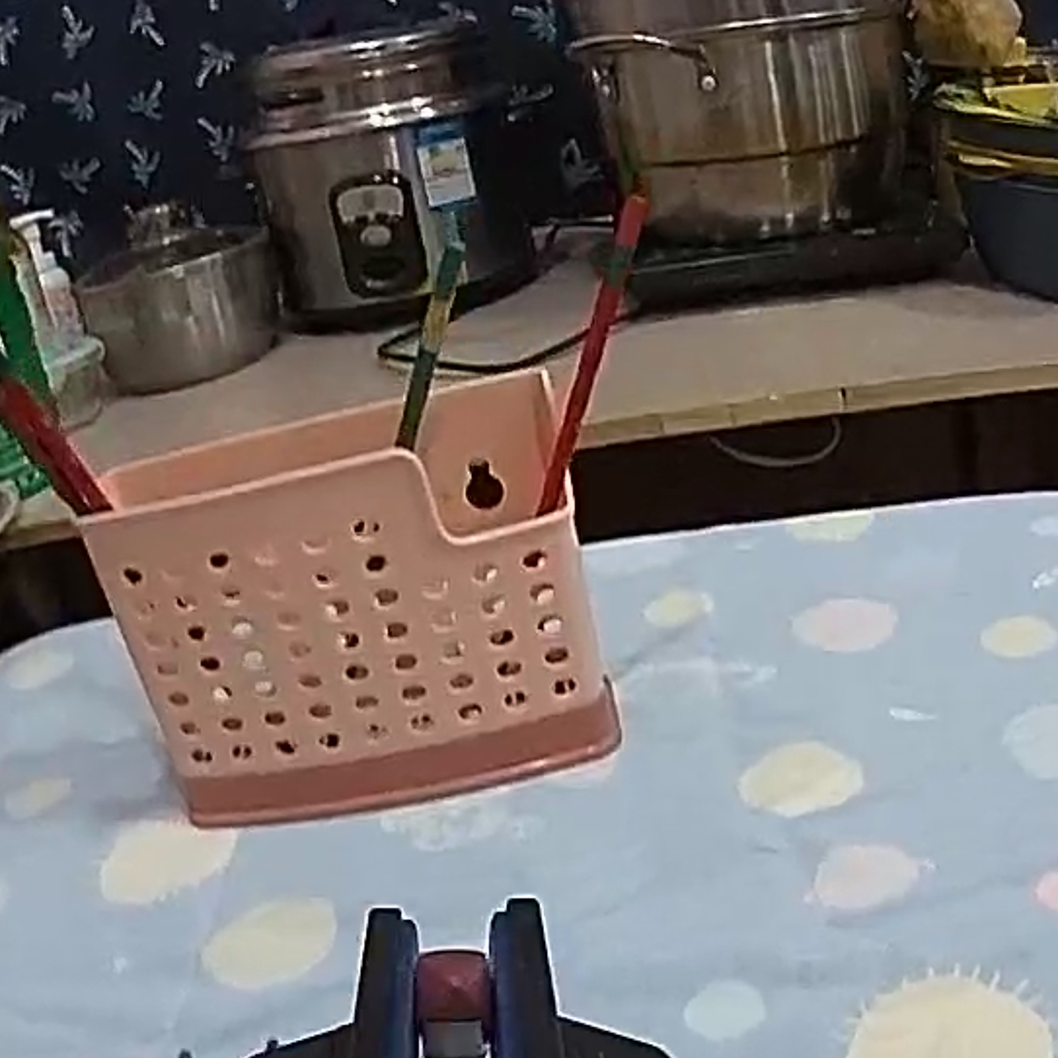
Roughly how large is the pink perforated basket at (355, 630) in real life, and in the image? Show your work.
True size ≈ 18.0 cm
Opposite edges: (135, 663), (579, 558)
Size in pixels = sqrt((579 - 135)^2 + (663 - 558)^2) = 456 px
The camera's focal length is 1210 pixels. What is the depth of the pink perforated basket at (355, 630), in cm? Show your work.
Distance from the camera = focal length * true size / size in pixels = 1210 * 18.0 / 456 = 47.8 cm
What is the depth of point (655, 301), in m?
0.921
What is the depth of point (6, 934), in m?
0.467
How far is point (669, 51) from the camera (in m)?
0.809
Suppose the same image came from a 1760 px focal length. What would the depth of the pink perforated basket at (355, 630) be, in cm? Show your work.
Distance from the camera = focal length * true size / size in pixels = 1760 * 18.0 / 456 = 69.5 cm
